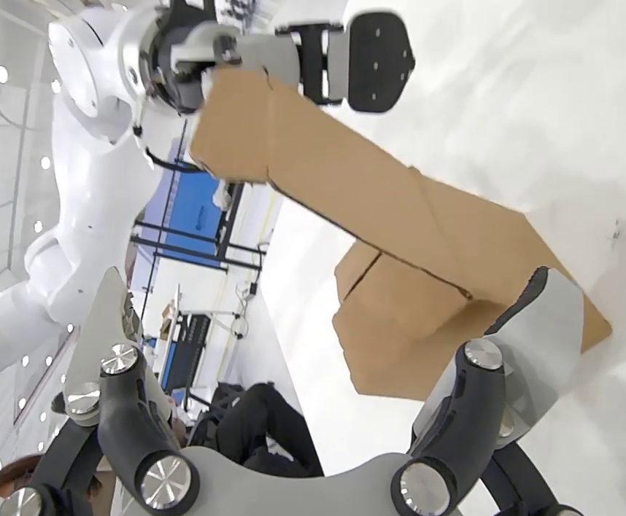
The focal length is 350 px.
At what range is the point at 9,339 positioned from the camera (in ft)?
1.314

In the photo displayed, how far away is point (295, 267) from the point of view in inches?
22.04

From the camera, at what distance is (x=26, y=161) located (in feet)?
14.395

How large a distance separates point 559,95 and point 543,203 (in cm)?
6.3

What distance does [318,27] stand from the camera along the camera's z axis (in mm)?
204

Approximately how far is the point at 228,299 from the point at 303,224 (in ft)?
10.493

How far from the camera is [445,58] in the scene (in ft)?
0.975

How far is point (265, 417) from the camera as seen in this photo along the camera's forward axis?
1.214 m

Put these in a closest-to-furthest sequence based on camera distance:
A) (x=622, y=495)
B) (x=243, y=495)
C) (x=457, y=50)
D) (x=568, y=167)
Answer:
1. (x=243, y=495)
2. (x=622, y=495)
3. (x=568, y=167)
4. (x=457, y=50)

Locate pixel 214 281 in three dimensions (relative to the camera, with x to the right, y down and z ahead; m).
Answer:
(-1.083, 0.260, 3.606)

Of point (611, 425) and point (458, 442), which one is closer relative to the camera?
point (458, 442)

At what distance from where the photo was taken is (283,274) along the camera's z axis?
23.95 inches

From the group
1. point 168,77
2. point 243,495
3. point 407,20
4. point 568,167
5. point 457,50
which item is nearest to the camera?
point 243,495

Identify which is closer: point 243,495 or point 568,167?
point 243,495

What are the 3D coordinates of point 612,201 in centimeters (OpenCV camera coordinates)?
(13.5, -2.5, 15.4)

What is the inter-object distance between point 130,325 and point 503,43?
0.938 ft

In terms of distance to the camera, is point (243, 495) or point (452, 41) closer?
point (243, 495)

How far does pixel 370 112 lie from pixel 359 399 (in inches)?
9.56

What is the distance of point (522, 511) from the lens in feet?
0.246

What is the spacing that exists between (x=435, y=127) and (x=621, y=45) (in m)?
0.144

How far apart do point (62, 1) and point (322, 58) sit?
5.791 metres

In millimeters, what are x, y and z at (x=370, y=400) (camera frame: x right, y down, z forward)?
(44, 124, 305)

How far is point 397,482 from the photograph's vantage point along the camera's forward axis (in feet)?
0.192
